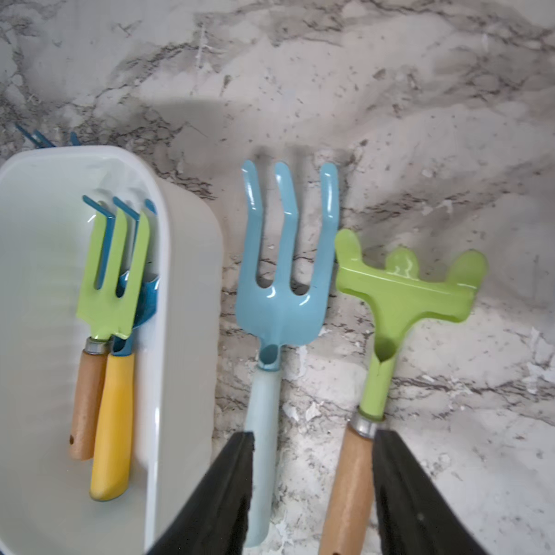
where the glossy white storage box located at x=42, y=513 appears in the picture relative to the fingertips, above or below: Below
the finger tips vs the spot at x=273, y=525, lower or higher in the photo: Higher
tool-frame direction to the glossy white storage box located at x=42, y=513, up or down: Down
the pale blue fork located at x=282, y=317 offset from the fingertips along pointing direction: 9.8 centimeters
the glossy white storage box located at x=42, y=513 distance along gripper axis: 6.3 centimeters
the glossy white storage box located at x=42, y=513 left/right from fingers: 18.8 centimeters to the left
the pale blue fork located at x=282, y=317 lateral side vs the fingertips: Left
